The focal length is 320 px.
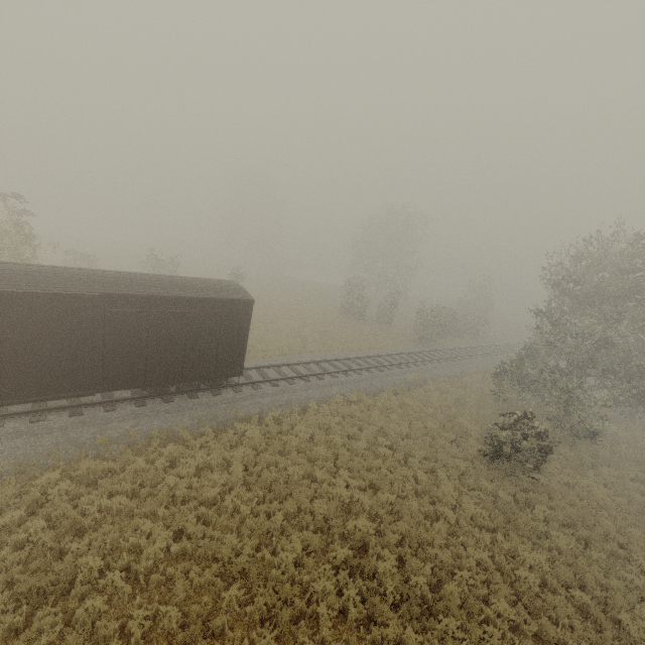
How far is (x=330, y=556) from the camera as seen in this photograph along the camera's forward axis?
9188 mm

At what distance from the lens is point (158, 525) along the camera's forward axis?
9008 millimetres

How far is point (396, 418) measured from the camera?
1667 centimetres

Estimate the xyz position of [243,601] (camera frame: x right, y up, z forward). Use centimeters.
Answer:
(-190, -670, 776)

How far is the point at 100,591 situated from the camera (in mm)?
7398

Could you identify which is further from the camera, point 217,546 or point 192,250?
point 192,250

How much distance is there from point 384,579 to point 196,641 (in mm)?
4754

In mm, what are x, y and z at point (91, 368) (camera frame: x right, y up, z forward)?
(-7850, -1556, 10945)

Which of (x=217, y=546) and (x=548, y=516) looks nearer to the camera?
(x=217, y=546)

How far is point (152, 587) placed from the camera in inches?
297

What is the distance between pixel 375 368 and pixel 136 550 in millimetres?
16395

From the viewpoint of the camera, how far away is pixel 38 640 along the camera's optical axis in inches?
246

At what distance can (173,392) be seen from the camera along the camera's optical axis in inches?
552

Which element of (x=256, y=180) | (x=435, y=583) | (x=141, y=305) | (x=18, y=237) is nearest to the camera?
(x=435, y=583)

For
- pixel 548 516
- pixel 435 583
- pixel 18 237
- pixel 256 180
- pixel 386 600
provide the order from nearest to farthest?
pixel 386 600 → pixel 435 583 → pixel 548 516 → pixel 18 237 → pixel 256 180

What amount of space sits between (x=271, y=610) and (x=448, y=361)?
23.4m

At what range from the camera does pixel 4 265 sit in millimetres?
10102

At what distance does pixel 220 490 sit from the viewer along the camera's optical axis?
419 inches

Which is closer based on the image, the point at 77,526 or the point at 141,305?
the point at 77,526
